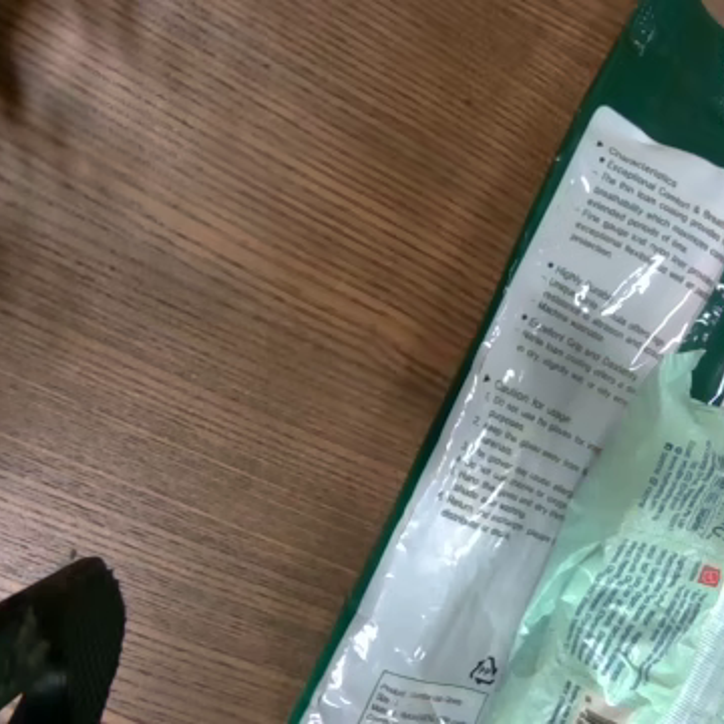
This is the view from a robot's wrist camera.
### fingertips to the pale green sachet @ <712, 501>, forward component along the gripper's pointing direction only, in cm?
4.9 centimetres

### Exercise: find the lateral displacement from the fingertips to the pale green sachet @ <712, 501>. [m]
Right: 0.058 metres

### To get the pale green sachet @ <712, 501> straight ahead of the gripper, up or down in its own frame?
Down

